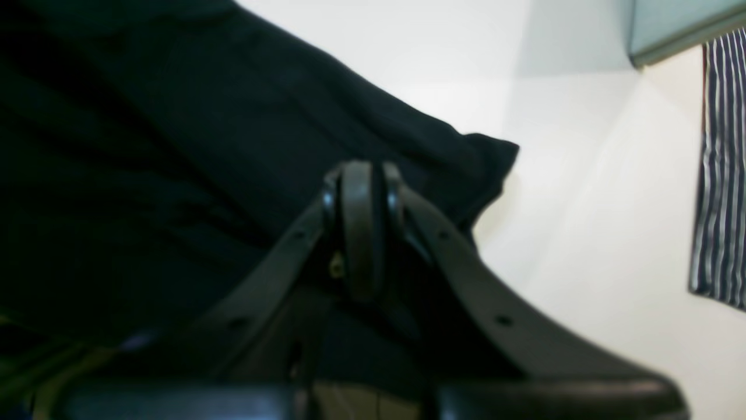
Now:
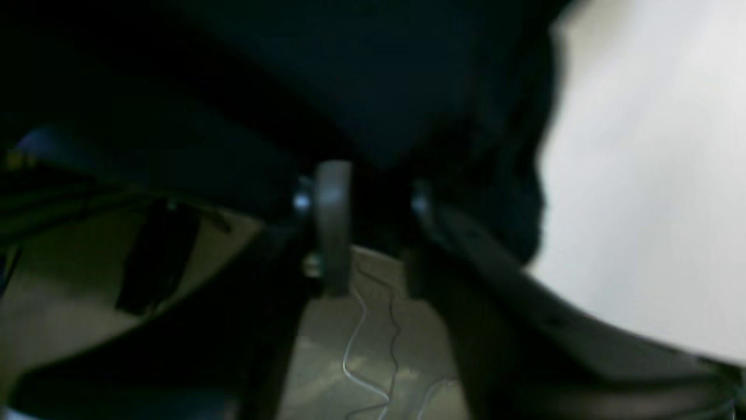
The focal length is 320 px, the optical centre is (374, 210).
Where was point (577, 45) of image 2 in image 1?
[479, 225]
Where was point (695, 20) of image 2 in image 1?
[552, 196]
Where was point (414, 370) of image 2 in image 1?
out of view
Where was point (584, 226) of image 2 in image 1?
hidden
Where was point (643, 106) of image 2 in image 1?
[531, 255]
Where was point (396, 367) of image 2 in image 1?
out of view
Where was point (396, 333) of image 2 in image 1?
out of view
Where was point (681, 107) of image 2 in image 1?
[557, 251]
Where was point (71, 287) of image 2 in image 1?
out of view
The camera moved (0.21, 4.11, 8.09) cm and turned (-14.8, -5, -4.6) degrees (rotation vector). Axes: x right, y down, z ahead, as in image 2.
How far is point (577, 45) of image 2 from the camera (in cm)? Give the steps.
Same point in image 1: (479, 225)
Lens distortion: small
Corrected for the turn = (479, 225) rotated by (14.8, 5, 4.6) degrees = (515, 151)
Shift in y = 151 - 45 = 106 px
Pixels from centre = 151 - 210 = -59 px
Depth = (focal length × move down - pixels from centre × move ahead) / shift = (320 × 4.11 - (-59) × 8.09) / 106 = (1315.2 - (-477.31)) / 106 = 1792.51 / 106 = 16.9 cm
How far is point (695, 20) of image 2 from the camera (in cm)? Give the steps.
Same point in image 1: (552, 196)
Lens distortion: too large to triangulate
Estimated depth ≈ 18.2 cm
